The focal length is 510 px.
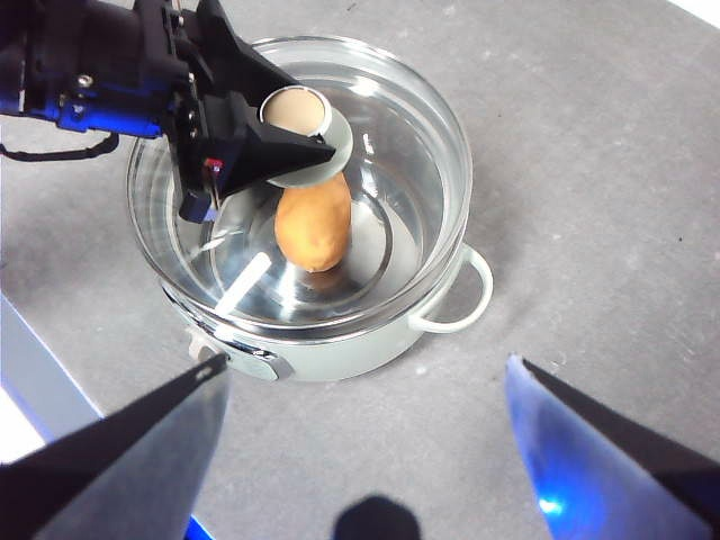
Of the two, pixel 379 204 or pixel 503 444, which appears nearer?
pixel 503 444

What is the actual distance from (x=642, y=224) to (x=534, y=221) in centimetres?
10.7

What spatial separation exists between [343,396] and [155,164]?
0.807ft

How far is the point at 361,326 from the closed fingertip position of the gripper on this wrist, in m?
0.204

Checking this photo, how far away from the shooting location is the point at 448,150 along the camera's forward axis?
1.262ft

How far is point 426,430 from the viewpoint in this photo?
442mm

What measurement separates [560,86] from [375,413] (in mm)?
419

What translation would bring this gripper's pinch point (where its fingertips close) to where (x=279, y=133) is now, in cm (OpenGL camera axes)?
(-5.0, 10.2, -15.2)

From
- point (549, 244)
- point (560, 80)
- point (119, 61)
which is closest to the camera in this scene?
point (119, 61)

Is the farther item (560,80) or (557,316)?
(560,80)

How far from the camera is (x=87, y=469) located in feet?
0.246

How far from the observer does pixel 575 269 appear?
497 mm

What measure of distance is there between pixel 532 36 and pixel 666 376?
1.344 ft

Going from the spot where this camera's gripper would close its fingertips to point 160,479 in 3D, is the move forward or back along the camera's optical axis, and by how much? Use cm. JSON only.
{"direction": "back", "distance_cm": 4.1}

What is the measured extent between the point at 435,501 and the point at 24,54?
408 mm

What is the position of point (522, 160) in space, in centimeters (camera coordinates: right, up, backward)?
(16.4, 11.6, -54.4)

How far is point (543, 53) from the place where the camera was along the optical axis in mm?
599

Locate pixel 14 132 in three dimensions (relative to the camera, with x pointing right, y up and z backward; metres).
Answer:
(-0.388, 0.149, -0.556)

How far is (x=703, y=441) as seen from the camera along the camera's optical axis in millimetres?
436

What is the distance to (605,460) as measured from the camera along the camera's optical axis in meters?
0.087

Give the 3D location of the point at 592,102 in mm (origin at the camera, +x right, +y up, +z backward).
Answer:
(250, 186, -571)

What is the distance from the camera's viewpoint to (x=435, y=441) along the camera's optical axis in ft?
1.438

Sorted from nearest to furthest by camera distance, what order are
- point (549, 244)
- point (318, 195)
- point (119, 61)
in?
point (119, 61) → point (318, 195) → point (549, 244)

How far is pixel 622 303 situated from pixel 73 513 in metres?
0.500

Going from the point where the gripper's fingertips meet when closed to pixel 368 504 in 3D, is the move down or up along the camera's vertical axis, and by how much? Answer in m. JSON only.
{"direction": "down", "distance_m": 0.169}

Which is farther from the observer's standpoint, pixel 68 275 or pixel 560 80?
pixel 560 80

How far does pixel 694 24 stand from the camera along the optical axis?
2.017ft
